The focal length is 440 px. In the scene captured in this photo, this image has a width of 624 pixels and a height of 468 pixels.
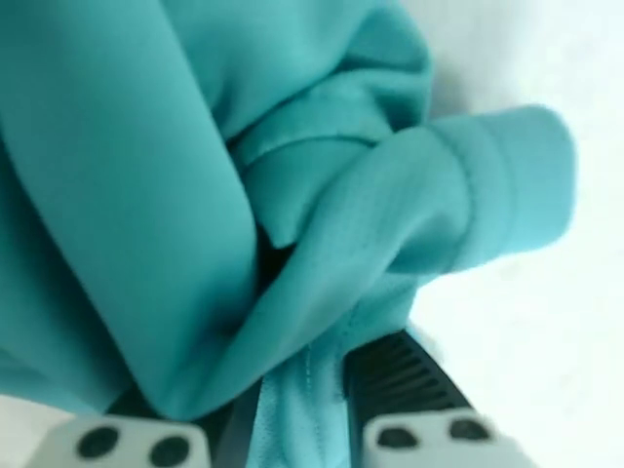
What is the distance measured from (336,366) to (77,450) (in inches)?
2.28

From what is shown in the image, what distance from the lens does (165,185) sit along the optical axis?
7.4 cm

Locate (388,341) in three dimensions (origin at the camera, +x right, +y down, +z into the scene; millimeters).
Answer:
(16, 25, 103)

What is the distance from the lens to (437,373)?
0.307 ft

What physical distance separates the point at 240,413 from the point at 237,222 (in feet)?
0.129

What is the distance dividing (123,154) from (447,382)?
0.247ft

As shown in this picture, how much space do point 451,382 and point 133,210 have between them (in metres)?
0.071

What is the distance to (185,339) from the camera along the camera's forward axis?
8.9 centimetres

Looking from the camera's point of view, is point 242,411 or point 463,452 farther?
point 242,411

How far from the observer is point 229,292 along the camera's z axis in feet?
0.293

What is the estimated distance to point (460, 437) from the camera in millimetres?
76

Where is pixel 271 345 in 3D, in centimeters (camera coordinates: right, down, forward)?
(-0.9, 2.1, 8.3)

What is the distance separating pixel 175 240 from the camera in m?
0.079

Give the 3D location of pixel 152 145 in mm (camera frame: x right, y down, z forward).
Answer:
(-27, -14, 71)

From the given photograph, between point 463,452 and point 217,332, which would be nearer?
point 463,452

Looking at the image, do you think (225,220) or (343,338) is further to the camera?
(343,338)

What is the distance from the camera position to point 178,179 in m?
0.074

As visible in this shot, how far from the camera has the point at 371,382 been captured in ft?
0.303

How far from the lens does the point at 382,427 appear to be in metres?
0.076
